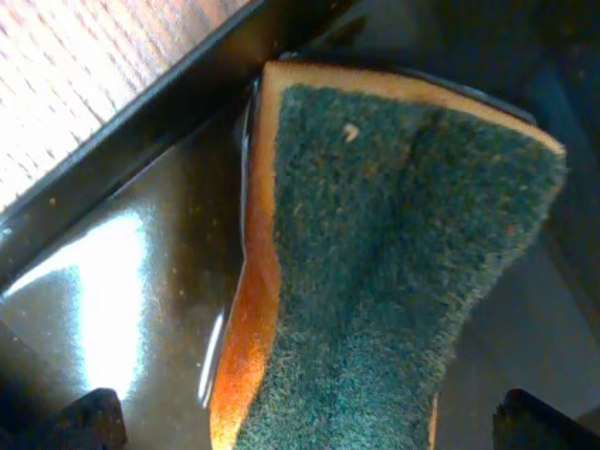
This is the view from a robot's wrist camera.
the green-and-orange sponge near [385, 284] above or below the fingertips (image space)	above
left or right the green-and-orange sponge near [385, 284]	right
